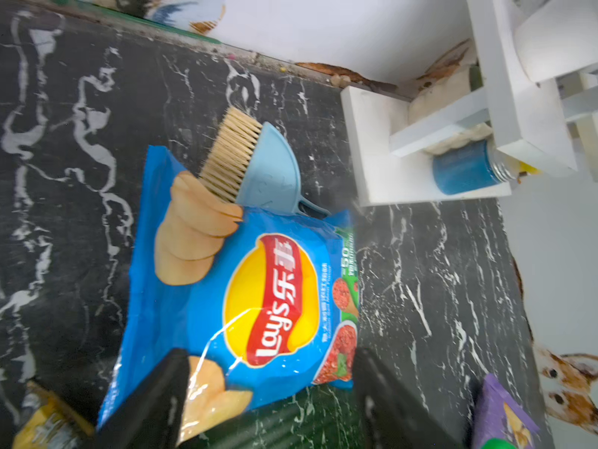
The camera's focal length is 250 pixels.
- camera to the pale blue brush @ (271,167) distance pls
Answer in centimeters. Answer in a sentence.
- The distance between the lens and the pale blue brush @ (271,167) is 25.7 cm.
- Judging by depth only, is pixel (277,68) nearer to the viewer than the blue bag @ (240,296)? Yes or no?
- No
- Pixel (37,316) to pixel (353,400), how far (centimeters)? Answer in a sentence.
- The distance from pixel (37,316) to pixel (353,400) is 29.2 cm.
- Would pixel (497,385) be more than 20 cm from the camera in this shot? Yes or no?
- Yes
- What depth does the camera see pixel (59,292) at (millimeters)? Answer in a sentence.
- Pixel (59,292) has a depth from the camera of 153 mm.
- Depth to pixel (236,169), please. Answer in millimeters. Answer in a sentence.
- In camera coordinates, pixel (236,169) has a depth of 233 mm.
